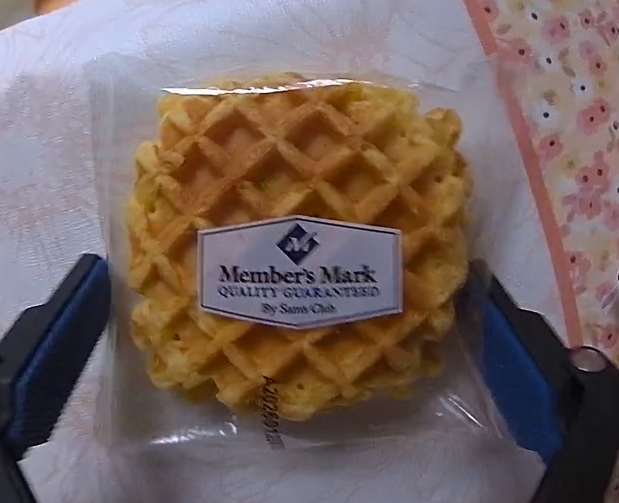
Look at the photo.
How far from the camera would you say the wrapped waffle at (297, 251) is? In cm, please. 8.8
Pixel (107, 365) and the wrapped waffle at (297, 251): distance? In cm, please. 6.1
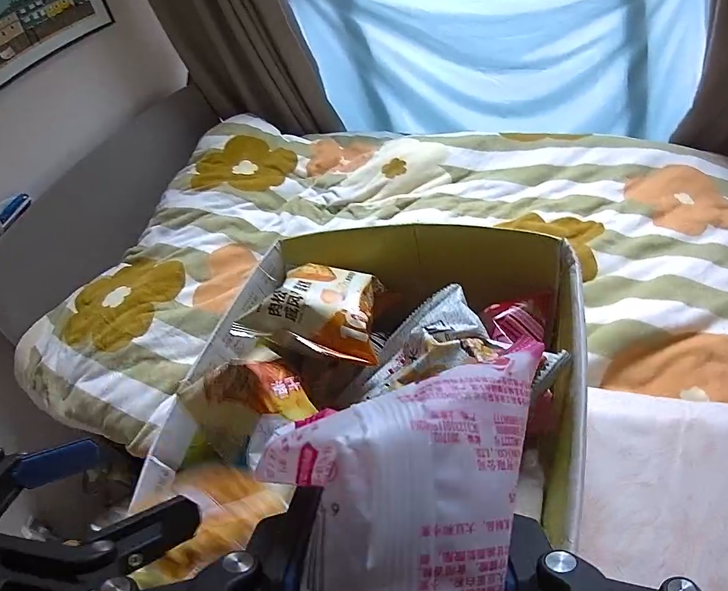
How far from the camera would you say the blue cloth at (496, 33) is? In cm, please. 110.3
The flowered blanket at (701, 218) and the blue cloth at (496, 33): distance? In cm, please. 84.5
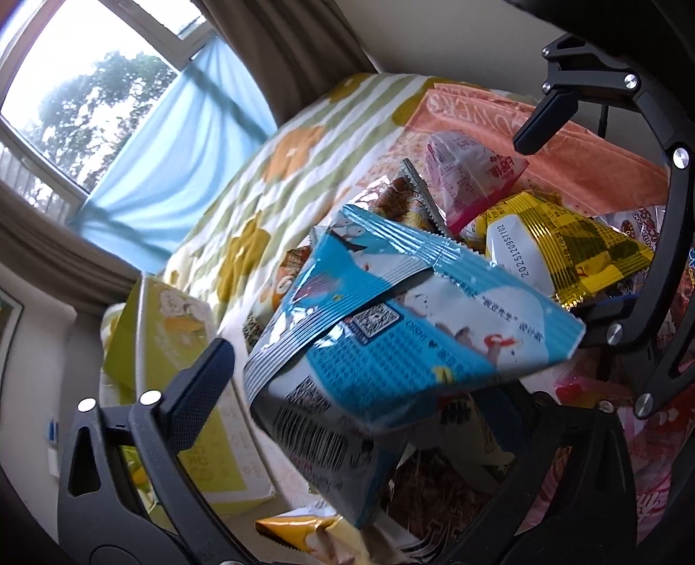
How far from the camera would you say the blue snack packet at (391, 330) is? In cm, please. 7.5
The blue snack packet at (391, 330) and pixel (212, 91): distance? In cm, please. 147.2
